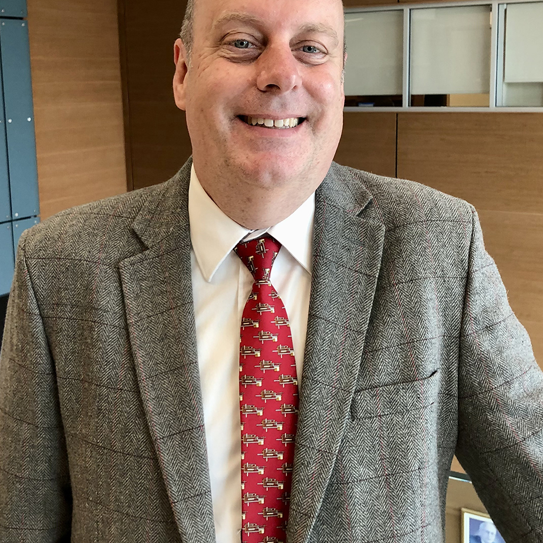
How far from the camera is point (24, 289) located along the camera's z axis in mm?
1139

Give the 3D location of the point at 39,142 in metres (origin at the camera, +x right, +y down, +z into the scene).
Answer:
(-1.82, -1.01, 5.68)

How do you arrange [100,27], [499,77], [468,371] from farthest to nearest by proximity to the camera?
[100,27] > [499,77] > [468,371]

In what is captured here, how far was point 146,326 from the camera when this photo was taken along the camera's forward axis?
1121 mm

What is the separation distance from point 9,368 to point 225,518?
1.36 feet

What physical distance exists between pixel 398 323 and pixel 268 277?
0.22 meters

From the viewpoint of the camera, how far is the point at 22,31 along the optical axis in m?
5.40

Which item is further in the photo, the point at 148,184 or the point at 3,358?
the point at 148,184

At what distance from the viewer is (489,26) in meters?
5.05

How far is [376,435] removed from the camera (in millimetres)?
1068

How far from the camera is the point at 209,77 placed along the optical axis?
1081 mm

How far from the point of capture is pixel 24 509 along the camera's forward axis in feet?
3.82

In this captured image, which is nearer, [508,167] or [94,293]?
[94,293]

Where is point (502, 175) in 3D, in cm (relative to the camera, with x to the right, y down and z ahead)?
(164, -68, 517)

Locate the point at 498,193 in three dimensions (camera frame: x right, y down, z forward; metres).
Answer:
(1.62, -0.56, 5.20)

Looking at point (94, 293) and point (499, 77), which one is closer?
point (94, 293)

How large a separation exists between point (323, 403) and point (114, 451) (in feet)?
1.07

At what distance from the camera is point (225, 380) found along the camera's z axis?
1.14m

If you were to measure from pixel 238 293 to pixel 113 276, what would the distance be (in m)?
0.20

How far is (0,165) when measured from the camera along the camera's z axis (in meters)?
5.36

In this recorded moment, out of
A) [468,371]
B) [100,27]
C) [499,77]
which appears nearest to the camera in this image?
[468,371]

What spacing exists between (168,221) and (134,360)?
0.24 metres

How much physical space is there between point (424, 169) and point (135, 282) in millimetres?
4543
